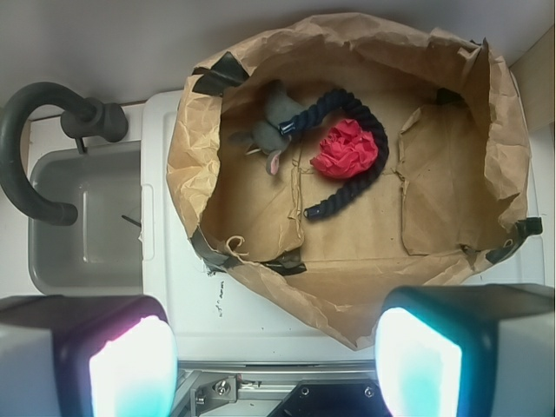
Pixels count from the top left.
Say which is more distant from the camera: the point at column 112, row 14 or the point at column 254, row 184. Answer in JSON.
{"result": "point at column 254, row 184"}
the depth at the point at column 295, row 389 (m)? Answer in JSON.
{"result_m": 0.268}
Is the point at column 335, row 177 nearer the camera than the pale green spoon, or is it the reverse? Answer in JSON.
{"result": null}
